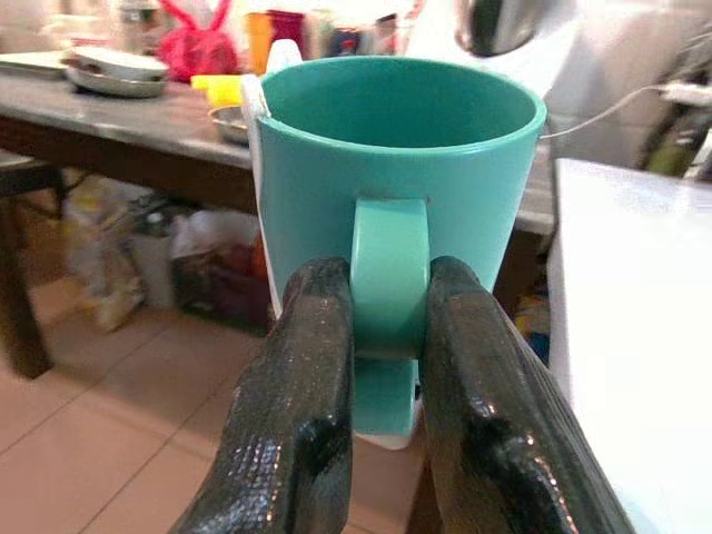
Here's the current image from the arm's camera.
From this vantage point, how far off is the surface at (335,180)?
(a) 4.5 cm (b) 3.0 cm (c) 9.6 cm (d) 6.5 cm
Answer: (c)
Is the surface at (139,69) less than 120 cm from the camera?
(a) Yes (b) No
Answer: (a)
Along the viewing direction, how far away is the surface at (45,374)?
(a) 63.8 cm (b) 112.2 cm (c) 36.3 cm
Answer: (b)
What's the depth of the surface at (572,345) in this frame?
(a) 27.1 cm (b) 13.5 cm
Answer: (a)
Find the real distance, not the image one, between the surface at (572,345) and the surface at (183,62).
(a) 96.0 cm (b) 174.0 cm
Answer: (a)
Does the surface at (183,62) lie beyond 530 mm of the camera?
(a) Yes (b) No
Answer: (a)
